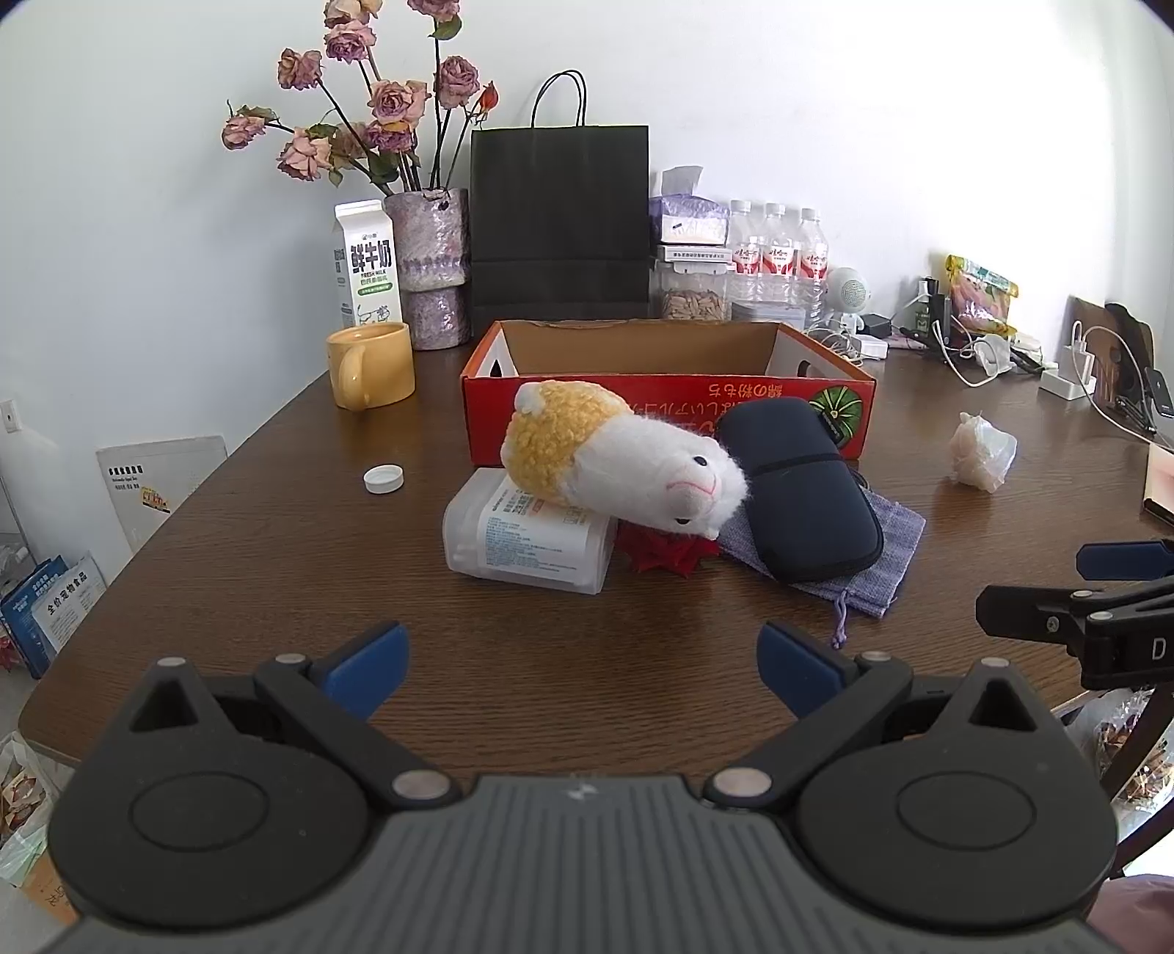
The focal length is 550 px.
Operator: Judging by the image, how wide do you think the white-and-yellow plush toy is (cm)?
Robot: ~4.8 centimeters.
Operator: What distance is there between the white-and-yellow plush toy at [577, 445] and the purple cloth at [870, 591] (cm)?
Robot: ~17.2 centimeters.
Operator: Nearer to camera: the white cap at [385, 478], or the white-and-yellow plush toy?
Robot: The white-and-yellow plush toy.
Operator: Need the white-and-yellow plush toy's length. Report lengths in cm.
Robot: ~11.6 centimeters.
